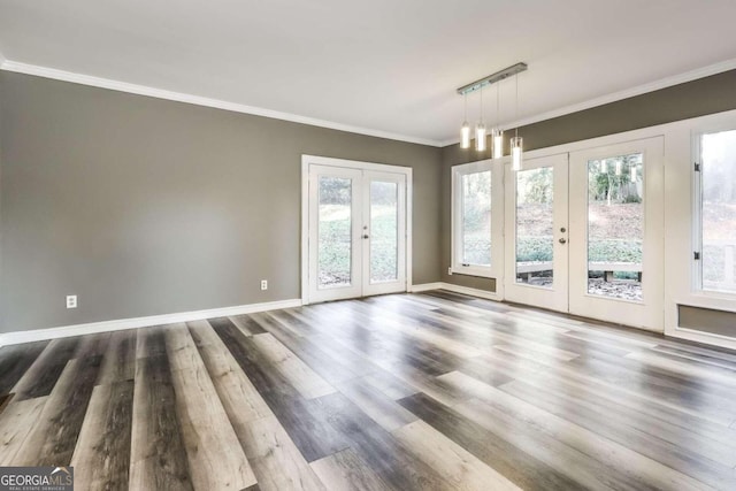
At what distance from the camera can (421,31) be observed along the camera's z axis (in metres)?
2.74

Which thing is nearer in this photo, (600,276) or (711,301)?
(711,301)

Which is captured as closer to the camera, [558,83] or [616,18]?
[616,18]

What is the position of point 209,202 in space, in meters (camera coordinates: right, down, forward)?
(-1.93, -0.52, 4.26)

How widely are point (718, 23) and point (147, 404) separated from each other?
485cm

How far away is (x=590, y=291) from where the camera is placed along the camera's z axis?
4.34 meters

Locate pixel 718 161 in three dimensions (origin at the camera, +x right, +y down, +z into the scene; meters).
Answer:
(3.35, -0.80, 3.34)

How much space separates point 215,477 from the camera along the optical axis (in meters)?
1.54

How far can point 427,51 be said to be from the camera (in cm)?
304

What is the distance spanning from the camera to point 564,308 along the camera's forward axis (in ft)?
15.0

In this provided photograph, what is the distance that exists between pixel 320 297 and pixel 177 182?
239 cm

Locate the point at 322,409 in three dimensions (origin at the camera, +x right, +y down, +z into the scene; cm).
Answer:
(-28, 101, 213)

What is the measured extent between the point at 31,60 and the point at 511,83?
4.70 m

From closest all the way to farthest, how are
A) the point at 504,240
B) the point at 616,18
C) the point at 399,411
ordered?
the point at 399,411, the point at 616,18, the point at 504,240

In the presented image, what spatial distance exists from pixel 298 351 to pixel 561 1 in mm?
3355

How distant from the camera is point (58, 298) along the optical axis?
11.5 feet

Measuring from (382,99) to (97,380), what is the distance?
3.88 meters

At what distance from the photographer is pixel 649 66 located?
332 centimetres

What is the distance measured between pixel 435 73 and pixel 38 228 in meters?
4.20

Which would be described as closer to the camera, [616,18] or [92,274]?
[616,18]

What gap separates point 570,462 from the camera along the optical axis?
1.65 metres

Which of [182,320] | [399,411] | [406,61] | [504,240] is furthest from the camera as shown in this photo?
[504,240]

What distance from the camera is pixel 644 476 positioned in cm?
155
